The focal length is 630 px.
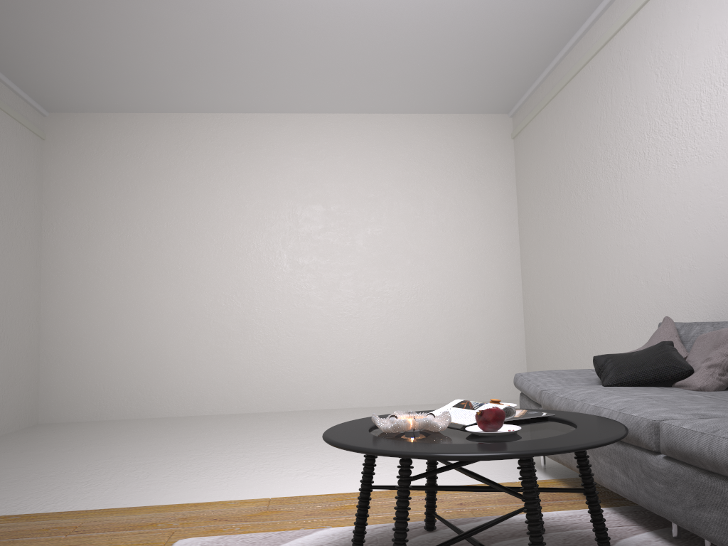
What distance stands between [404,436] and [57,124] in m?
6.26

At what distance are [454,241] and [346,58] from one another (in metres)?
2.35

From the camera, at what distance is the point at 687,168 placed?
385cm

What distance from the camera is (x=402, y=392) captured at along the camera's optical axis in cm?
674

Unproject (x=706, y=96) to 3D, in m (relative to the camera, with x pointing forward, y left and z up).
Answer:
(3.64, -1.83, 1.03)

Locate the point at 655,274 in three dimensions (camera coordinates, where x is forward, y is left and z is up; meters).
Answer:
(4.23, -1.79, 0.00)

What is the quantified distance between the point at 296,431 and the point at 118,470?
5.19 feet

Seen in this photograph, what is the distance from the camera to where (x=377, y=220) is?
6901 millimetres

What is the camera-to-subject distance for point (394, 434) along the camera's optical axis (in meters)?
1.96

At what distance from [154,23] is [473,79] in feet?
9.68

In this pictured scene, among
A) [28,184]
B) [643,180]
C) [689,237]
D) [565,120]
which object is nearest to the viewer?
[689,237]

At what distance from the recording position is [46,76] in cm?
574

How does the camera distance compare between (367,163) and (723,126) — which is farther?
(367,163)

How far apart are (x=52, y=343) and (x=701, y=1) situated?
20.8ft

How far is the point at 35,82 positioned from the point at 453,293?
4586mm

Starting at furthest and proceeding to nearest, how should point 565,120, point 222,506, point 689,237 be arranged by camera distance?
point 565,120 > point 689,237 > point 222,506

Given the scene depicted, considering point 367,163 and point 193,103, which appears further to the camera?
point 367,163

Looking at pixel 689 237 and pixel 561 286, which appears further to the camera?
pixel 561 286

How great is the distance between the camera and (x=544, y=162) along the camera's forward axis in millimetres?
6232

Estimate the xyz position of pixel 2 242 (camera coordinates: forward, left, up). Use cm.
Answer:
(568, 349, 29)

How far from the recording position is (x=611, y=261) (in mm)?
4874

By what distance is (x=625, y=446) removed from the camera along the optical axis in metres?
2.32

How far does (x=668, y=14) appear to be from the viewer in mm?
4001
